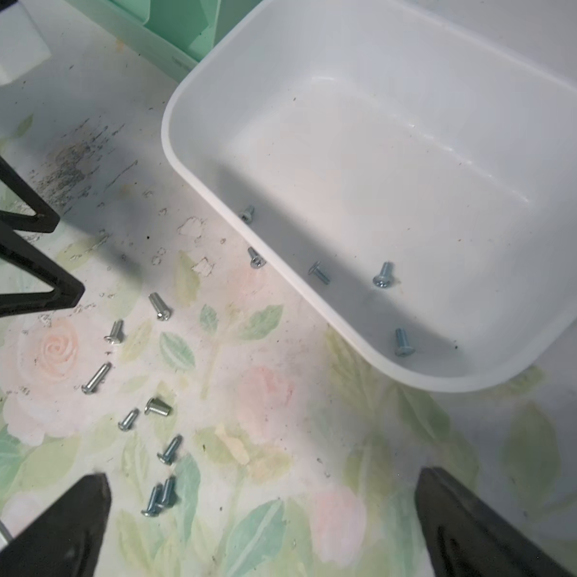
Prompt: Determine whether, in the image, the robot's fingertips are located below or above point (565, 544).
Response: Above.

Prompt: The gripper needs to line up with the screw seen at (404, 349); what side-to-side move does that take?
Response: 96 millimetres to the right.

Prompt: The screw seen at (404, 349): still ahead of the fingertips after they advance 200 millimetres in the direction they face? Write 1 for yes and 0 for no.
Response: 0

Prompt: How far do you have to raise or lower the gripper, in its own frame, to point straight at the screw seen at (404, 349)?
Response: 33 millimetres down.

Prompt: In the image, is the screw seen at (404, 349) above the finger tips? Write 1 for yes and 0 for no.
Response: 1.

